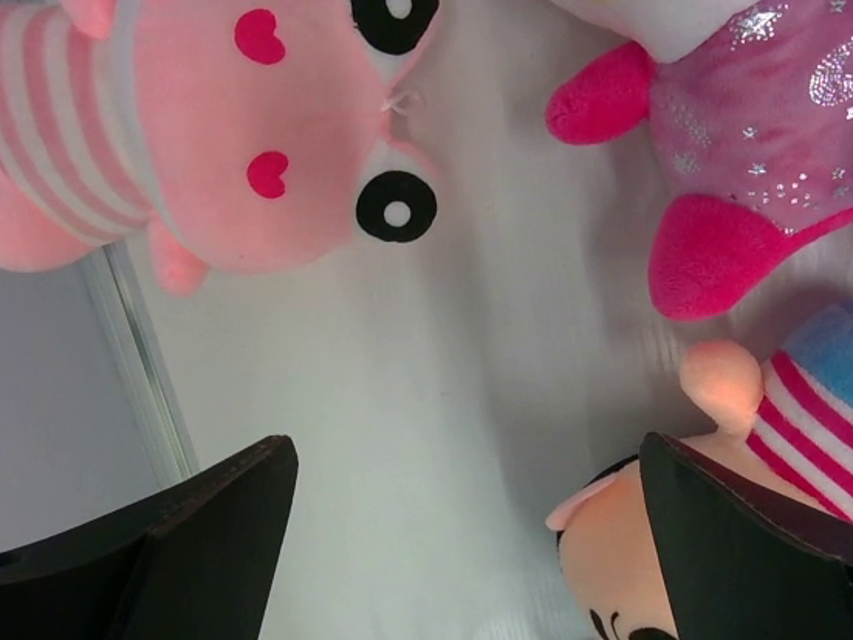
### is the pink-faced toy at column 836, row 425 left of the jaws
Nope.

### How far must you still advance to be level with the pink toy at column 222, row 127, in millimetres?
91

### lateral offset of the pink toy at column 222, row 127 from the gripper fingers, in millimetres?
left by 74

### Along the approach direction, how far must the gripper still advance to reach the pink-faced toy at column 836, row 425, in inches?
1

